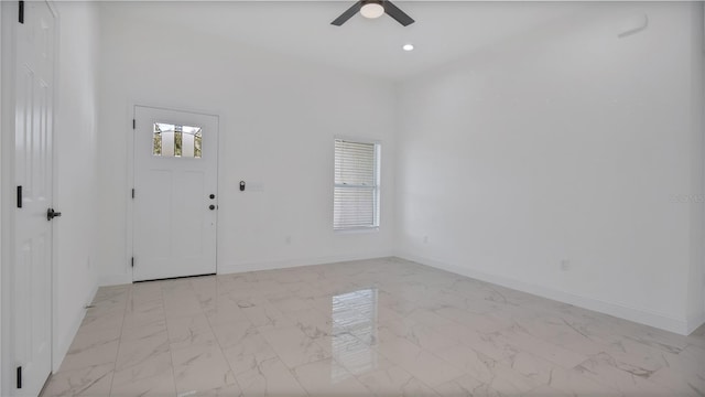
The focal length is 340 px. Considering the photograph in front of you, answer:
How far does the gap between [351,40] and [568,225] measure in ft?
11.0

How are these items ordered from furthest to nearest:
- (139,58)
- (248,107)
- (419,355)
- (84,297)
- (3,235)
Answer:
(248,107) → (139,58) → (84,297) → (419,355) → (3,235)

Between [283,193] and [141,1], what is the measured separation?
2704 mm

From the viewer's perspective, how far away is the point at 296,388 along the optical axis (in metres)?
1.93

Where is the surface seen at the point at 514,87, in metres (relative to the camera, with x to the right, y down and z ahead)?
(1.99, -1.36, 4.12)

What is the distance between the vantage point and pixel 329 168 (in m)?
5.33

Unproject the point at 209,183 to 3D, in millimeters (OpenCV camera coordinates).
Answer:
(-1843, -192, 4344)

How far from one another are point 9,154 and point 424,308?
3.17 m

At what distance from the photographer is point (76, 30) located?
258 centimetres

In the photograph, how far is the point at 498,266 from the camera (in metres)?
4.28

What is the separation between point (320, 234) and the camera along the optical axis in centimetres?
526

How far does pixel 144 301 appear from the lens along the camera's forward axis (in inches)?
131

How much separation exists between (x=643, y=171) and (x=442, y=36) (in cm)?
257

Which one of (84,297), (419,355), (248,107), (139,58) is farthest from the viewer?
(248,107)

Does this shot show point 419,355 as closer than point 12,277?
No

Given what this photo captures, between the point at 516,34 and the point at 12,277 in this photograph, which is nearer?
the point at 12,277

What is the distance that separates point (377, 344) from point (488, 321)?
45.7 inches

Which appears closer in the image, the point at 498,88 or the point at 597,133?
the point at 597,133

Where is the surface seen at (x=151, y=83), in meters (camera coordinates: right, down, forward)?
(-2.39, -1.37, 3.99)

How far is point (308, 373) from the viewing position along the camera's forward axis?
2.09 metres

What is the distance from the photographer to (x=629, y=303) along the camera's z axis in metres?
3.15

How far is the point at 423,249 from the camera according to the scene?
17.6ft

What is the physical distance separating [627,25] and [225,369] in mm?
4464
